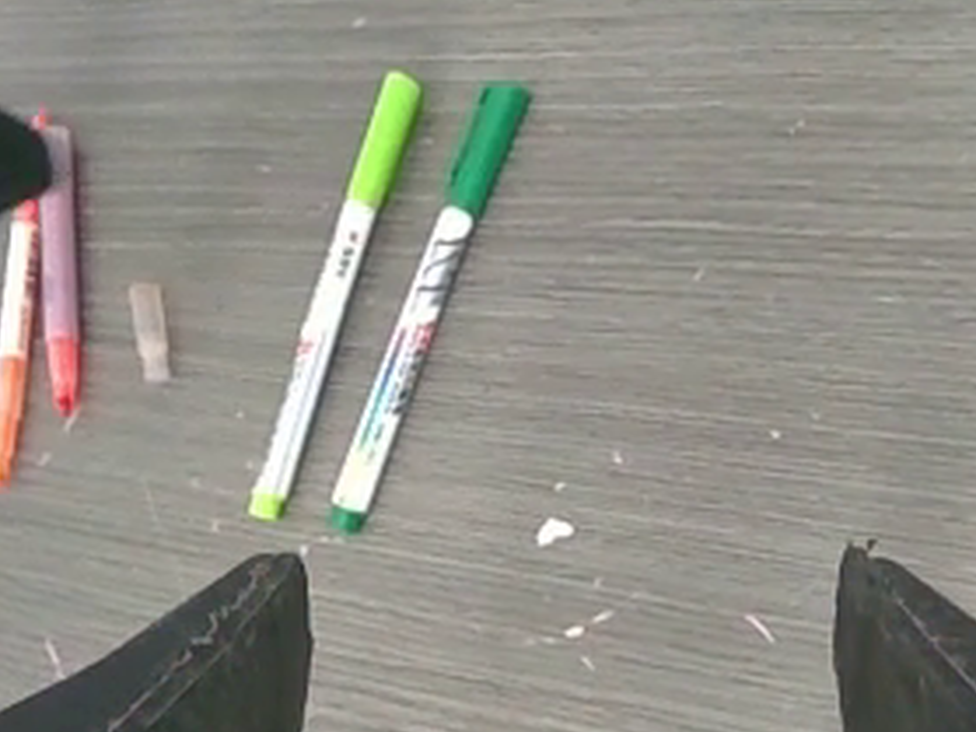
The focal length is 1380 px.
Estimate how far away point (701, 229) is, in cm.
38.3
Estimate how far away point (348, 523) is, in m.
0.40
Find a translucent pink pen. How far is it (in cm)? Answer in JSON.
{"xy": [64, 274], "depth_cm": 46.7}
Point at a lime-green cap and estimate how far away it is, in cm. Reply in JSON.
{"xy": [393, 124], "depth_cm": 41.8}
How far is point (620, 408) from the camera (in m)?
0.38
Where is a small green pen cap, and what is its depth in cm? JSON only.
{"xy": [501, 106], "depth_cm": 40.7}
